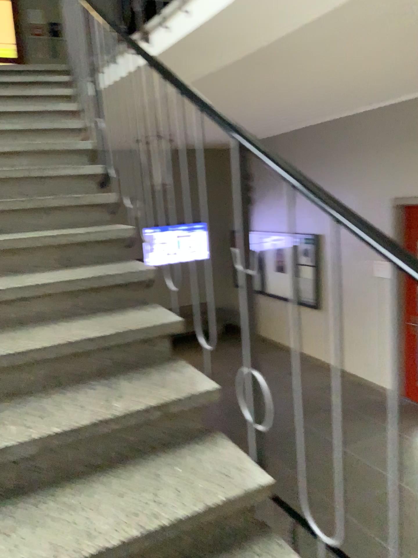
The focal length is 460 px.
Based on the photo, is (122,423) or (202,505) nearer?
(202,505)

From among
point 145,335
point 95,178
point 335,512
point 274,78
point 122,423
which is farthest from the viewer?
point 274,78

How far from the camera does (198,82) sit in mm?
3635

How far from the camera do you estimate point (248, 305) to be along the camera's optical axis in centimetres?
131

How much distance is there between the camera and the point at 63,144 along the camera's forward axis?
2896mm

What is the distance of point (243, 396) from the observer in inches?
53.5

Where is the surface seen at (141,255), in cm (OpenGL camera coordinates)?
(-27, 7, -190)

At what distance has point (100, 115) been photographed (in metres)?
2.78

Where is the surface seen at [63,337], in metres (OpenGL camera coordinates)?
(-0.49, -0.22, -1.59)

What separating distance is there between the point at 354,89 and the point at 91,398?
377 centimetres

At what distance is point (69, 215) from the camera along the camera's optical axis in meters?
2.38

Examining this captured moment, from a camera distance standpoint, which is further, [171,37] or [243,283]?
[171,37]

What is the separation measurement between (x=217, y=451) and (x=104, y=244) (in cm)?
116

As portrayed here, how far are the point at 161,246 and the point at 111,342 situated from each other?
1.35 ft

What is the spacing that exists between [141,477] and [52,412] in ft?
1.07

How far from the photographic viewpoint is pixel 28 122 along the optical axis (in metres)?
3.16

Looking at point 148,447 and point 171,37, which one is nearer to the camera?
point 148,447

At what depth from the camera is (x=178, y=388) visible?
1.50m

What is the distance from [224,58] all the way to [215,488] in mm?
2736

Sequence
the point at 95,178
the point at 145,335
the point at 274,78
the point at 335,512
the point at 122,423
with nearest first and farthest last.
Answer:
the point at 335,512, the point at 122,423, the point at 145,335, the point at 95,178, the point at 274,78

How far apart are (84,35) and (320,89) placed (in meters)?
2.10

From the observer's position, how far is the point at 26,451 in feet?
4.16

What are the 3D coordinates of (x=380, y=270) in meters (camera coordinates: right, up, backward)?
(0.32, 0.00, -0.87)
